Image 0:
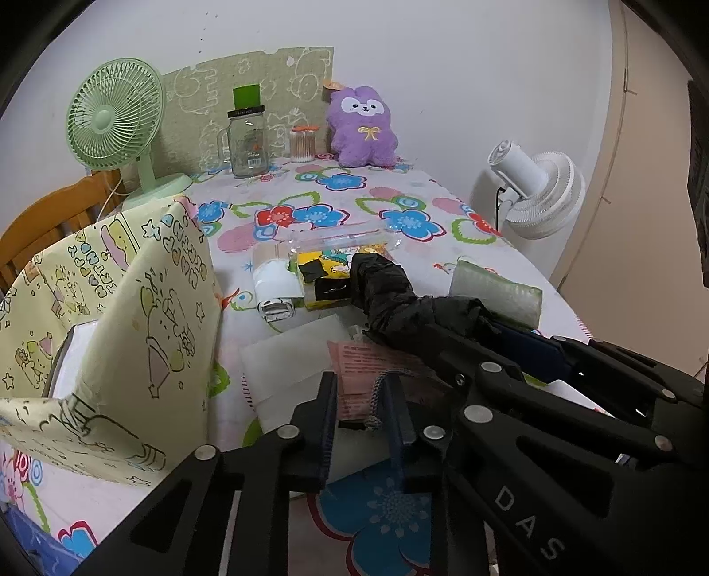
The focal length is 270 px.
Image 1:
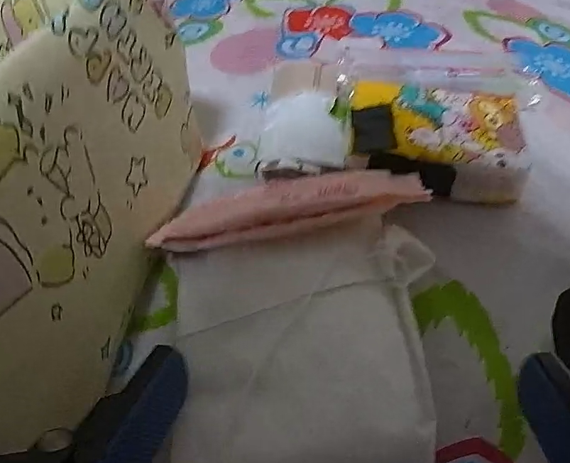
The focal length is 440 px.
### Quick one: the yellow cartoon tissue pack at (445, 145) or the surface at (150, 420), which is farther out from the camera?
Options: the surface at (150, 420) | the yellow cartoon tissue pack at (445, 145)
the yellow cartoon tissue pack at (445, 145)

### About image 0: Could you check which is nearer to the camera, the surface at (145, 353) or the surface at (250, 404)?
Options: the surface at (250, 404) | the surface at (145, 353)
the surface at (145, 353)

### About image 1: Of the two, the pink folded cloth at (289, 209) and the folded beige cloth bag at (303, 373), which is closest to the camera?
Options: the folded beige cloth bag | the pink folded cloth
the folded beige cloth bag

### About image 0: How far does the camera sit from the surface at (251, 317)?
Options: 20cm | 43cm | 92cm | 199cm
20cm

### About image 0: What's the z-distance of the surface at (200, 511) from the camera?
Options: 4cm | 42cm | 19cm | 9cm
4cm

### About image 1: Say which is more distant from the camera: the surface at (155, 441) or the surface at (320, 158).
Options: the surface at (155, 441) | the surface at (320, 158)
the surface at (320, 158)

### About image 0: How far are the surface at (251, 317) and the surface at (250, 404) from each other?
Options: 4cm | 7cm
7cm

